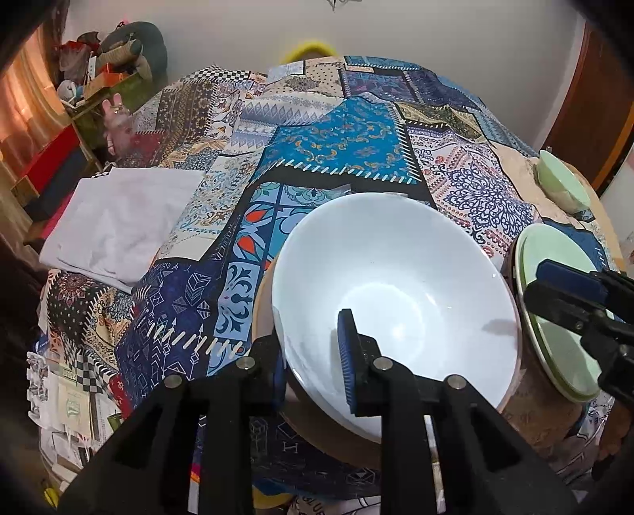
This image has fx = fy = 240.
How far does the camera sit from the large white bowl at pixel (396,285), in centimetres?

The camera is 14.8 cm from the large white bowl at pixel (396,285).

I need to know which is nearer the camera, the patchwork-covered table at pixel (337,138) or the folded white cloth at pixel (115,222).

That's the patchwork-covered table.

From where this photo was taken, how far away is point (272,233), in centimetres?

Approximately 19.7 cm.

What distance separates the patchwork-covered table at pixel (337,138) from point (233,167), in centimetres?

Somewhere around 16.8 cm.

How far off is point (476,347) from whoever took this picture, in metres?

About 0.117 m from the camera.

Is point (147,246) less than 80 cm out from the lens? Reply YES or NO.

YES.

